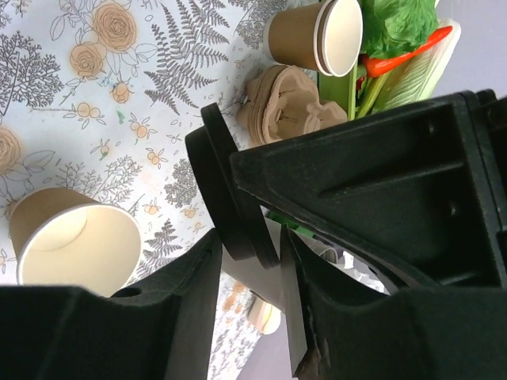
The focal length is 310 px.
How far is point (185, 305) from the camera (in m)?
0.061
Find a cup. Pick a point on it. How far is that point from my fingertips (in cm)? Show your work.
Where the fingertips would meet: at (250, 233), depth ≈ 14.9 cm
Cup: at (76, 241), depth ≈ 30.6 cm
Forward = object depth − fingertip depth = 30.6 − 14.9 = 15.7 cm
Right of the fingertips ≈ -17.4 cm
Down from the fingertips ≈ 2.8 cm
Total distance = √(forward² + right² + down²) = √(15.7² + (-17.4)² + 2.8²) = 23.6 cm
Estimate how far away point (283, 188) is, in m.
0.115
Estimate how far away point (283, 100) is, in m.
0.439
